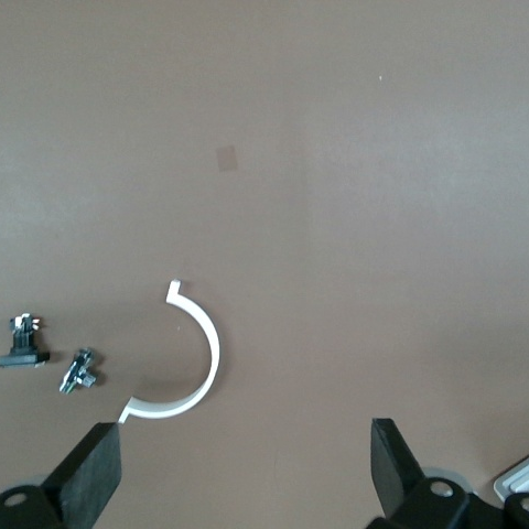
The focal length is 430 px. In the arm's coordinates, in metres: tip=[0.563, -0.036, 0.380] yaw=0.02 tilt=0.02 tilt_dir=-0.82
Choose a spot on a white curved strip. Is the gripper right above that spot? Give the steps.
White curved strip: pixel (147, 410)
Going straight down, the gripper lands at: (261, 285)
Gap right in the image ≈ -0.149 m
Gap up in the image ≈ -0.155 m
Image right, in the arm's axes = (cos(yaw), sin(yaw)) = (cos(0.02), sin(0.02)) = (1.000, 0.020)
Image up, in the arm's axes = (-sin(yaw), cos(yaw)) = (-0.020, 1.000)
Move = gap right * image right + gap up * image up = -0.149 * (1.000, 0.020) + (-0.155) * (-0.020, 1.000) = (-0.146, -0.158) m
Goal = tip + move = (0.563, -0.036) + (-0.146, -0.158) = (0.417, -0.194) m
Length of the move = sqrt((-0.146)^2 + (-0.158)^2) = 0.215 m
Lined up (within 0.02 m)? 0.215 >= 0.02, so no
